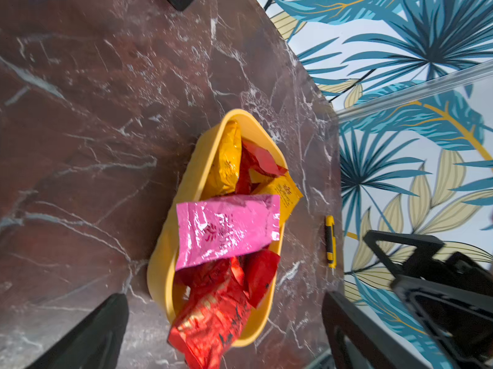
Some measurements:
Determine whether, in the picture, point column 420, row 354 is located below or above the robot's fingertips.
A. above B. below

B. below

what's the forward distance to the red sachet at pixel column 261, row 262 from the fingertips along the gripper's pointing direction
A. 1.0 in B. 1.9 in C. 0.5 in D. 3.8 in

D. 3.8 in

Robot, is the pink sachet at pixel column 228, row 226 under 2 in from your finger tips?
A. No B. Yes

A. No

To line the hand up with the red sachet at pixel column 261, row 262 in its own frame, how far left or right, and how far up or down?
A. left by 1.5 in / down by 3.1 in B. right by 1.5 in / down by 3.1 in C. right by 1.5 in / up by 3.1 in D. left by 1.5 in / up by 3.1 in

B. right by 1.5 in / down by 3.1 in

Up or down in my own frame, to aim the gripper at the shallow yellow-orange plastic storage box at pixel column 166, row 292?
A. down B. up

A. down

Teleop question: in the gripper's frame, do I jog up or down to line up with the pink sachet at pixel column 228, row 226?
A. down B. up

A. down

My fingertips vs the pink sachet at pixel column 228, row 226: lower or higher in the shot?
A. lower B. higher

A. lower

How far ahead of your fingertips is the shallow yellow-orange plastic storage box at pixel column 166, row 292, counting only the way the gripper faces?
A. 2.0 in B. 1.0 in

A. 2.0 in

